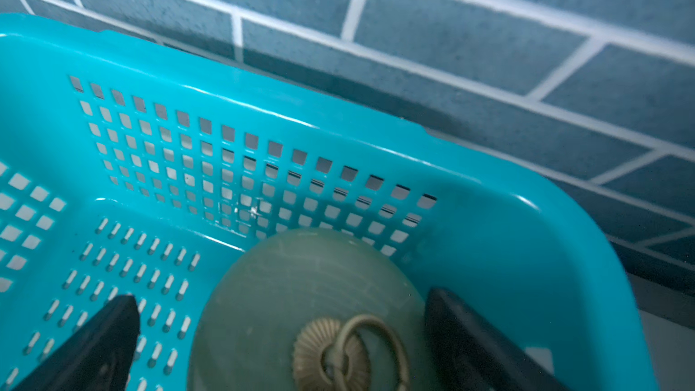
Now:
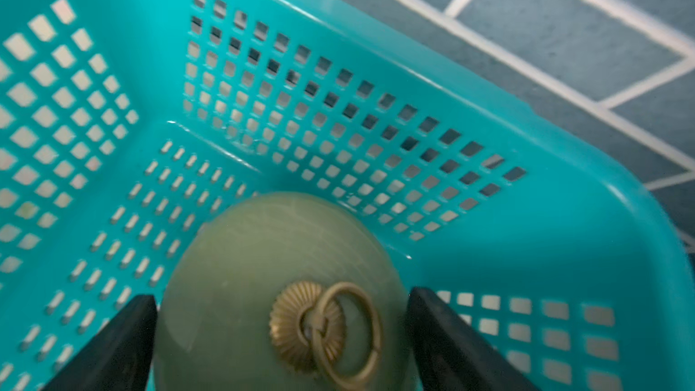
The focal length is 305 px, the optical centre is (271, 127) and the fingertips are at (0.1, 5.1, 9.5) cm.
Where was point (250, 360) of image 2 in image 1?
out of view
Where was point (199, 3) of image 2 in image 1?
[79, 89]
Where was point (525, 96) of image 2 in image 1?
[451, 103]
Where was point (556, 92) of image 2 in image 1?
[480, 94]
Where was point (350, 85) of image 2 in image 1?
[237, 138]
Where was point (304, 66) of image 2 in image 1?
[189, 127]
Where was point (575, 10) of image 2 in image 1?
[459, 11]
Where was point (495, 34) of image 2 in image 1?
[397, 49]
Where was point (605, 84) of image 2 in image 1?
[524, 77]
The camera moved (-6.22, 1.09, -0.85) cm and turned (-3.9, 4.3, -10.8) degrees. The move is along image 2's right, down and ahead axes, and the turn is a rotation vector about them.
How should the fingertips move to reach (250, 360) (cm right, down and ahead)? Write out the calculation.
Match in image 1: out of view, so can't triangulate
Depth ~ 7.4 cm
Right of the camera ~ -0.5 cm
Down from the camera ~ 5.3 cm
Offset = (right, down, depth) - fingertips = (-0.5, 5.3, 7.4) - (0.1, 5.1, 9.5) = (-0.6, 0.2, -2.1) cm
Would the fingertips close on that exact spot? yes
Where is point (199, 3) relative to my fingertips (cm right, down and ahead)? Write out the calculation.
Match in image 1: (79, 89)
Lens distortion: small
With the camera's turn undone = (79, 89) rotated by (3.9, -4.3, 10.8) degrees = (56, 25)
Parallax in x = 56 - 199 = -143 px
Pixels from centre = 56 - 271 = -215 px
Depth = (focal length * move right - pixels from centre * move ahead) / parallax = (305 * (-6.22) - (-215) * (-0.85)) / (-143) = (-1897.1 - 182.75) / (-143) = -2079.85 / (-143) = 14.5 cm
Right of the camera ~ -3.4 cm
Down from the camera ~ -5.5 cm
Offset = (right, down, depth) - fingertips = (-3.4, -5.5, 14.5) - (0.1, 5.1, 9.5) = (-3.5, -10.6, 5.0) cm
Would the fingertips close on that exact spot? no
